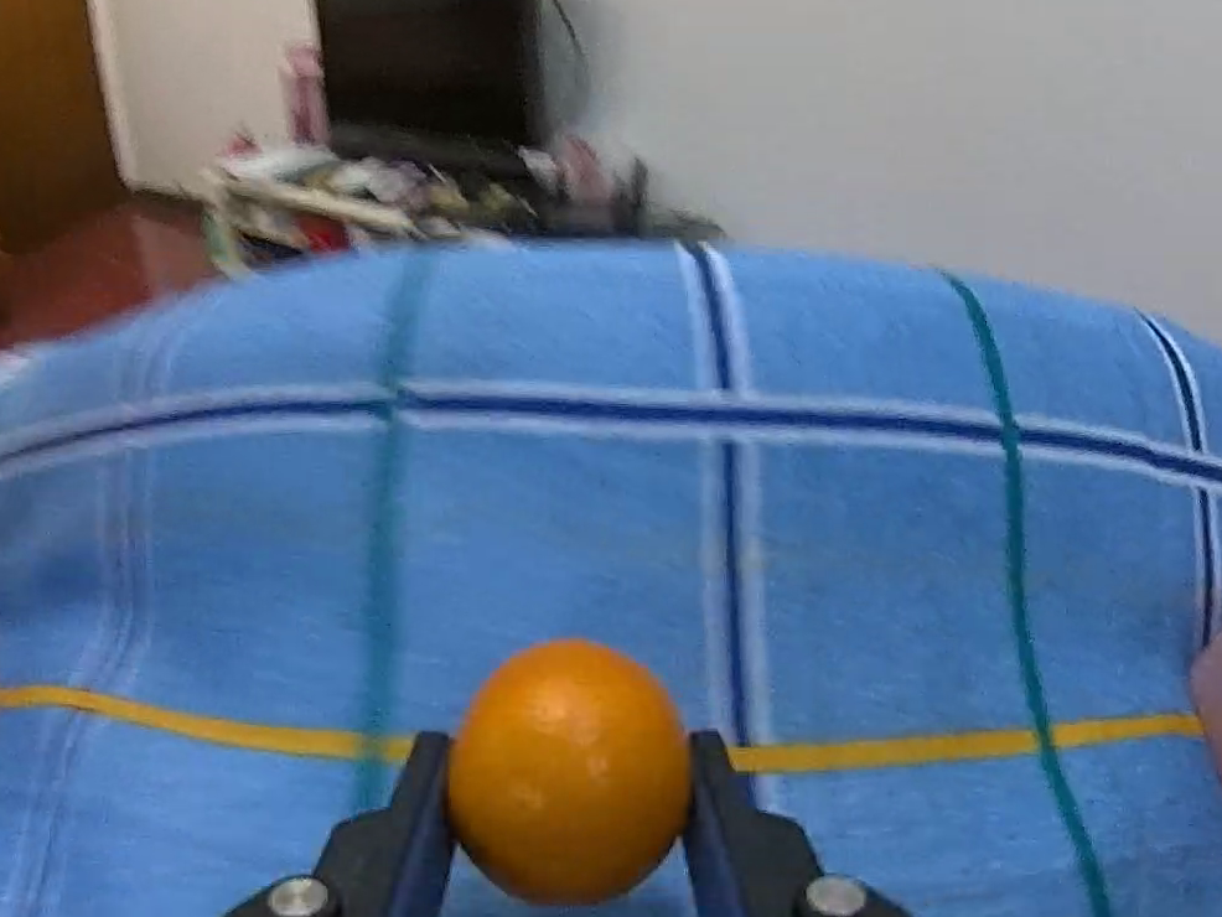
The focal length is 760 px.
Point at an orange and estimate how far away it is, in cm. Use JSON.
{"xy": [568, 788], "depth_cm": 9.5}
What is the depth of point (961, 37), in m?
0.83
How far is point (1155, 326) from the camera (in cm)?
17.8
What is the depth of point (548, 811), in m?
0.09
